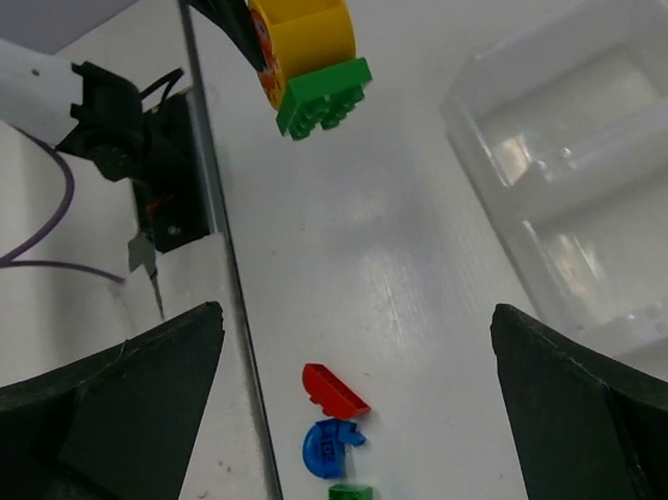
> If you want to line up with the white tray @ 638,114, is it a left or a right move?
right
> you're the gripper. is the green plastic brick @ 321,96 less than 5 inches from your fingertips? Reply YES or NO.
YES
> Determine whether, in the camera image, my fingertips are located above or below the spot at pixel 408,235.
below
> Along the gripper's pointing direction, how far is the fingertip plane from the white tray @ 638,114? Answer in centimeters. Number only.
19.9
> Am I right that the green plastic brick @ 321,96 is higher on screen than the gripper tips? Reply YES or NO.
YES
